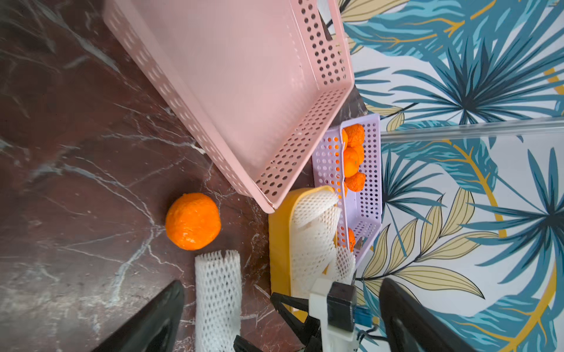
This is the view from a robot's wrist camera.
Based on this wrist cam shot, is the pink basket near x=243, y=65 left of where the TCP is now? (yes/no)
Yes.
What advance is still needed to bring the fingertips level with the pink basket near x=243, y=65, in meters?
About 0.285m, forward only.
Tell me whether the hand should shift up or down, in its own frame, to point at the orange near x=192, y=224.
Go down.
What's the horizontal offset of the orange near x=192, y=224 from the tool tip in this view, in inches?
About 3.9in to the left, I think.
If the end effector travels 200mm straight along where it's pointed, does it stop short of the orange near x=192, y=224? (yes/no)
No.
